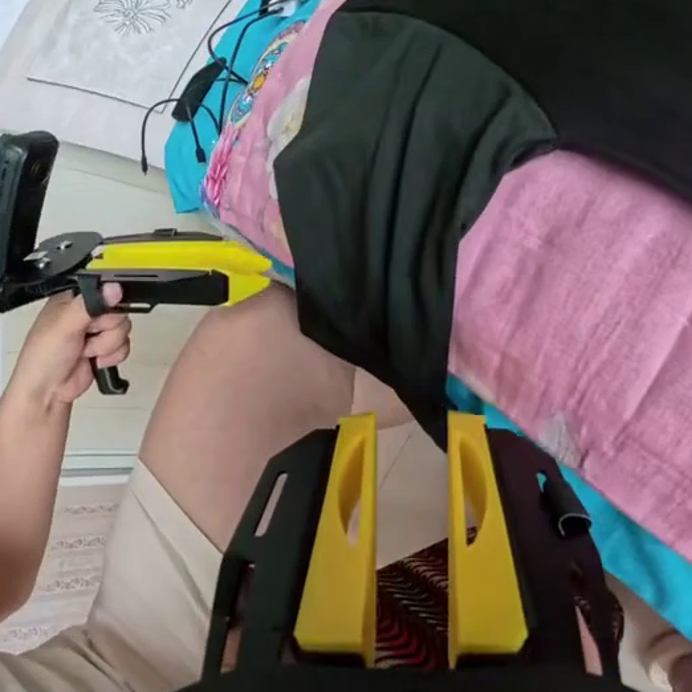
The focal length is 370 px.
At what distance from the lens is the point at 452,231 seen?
0.171 meters

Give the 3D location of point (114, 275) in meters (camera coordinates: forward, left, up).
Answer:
(0.243, 0.165, 0.056)

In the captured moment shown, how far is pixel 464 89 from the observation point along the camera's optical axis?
0.531ft

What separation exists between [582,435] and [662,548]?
3.13 inches

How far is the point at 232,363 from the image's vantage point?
0.292 m

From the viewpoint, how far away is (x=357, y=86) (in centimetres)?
21.9

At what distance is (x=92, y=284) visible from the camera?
24.0 cm

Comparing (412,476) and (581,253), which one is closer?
(581,253)

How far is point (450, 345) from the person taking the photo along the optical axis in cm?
20.1

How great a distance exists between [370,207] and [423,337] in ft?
0.266

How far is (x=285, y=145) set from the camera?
11.85 inches

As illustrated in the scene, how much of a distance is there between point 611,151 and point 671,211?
0.118ft

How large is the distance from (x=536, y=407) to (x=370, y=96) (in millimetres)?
207

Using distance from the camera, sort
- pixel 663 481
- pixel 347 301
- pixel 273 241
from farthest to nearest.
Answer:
pixel 273 241
pixel 347 301
pixel 663 481

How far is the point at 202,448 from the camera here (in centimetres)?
25.4

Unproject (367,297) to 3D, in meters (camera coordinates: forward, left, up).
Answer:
(0.237, -0.013, 0.031)

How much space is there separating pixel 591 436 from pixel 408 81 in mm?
212

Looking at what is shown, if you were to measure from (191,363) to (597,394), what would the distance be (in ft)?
0.939

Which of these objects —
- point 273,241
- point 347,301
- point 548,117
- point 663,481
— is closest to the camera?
point 663,481

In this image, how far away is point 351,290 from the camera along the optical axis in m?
0.250

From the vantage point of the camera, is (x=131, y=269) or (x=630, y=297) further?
(x=131, y=269)

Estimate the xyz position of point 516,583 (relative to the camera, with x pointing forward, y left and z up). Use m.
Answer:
(0.056, -0.032, -0.044)

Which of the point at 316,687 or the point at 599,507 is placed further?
the point at 599,507
